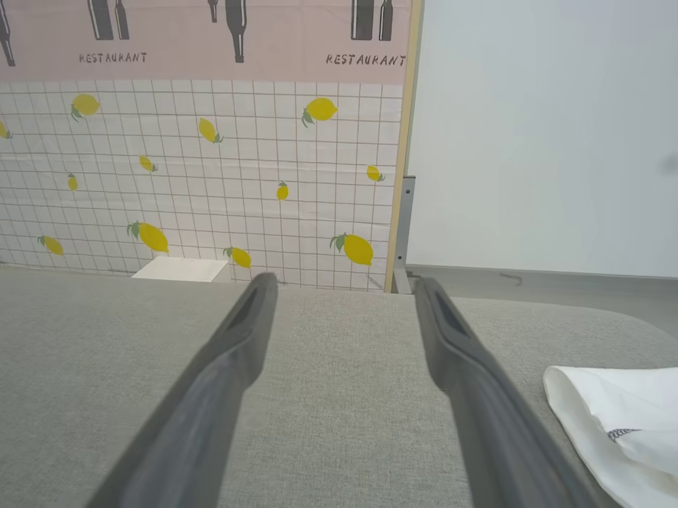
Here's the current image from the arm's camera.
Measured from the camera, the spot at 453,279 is forty-six inches away.
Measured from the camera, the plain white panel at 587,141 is thirty-seven inches away.
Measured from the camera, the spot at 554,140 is thirty-eight inches away.
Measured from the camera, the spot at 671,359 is fifteen inches away.
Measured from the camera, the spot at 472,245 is forty-four inches away.
